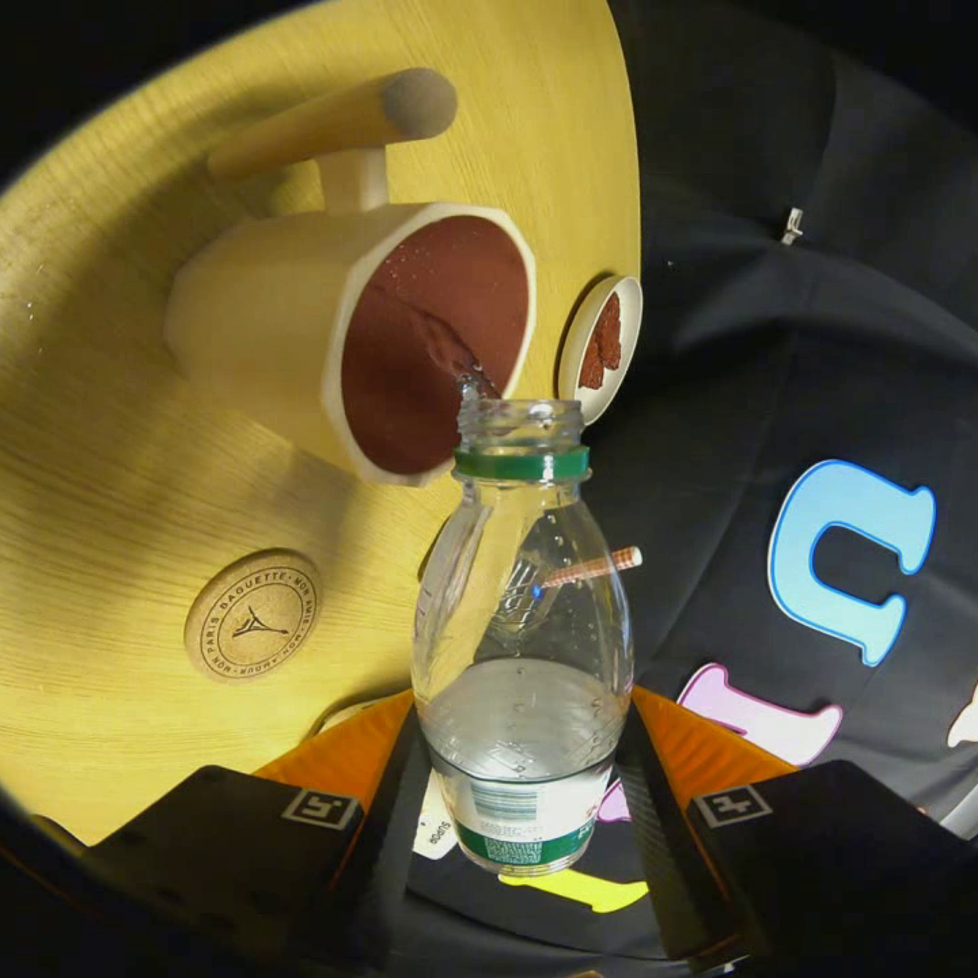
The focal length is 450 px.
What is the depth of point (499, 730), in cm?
9.5
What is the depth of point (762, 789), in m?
0.063
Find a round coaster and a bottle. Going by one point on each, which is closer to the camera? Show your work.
Round coaster: at (253, 613), depth ≈ 20.4 cm
Bottle: at (519, 636), depth ≈ 9.4 cm
Comparison: 9.4 < 20.4
Closer: bottle
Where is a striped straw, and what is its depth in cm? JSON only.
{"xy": [586, 568], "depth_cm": 9.8}
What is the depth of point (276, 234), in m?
0.066
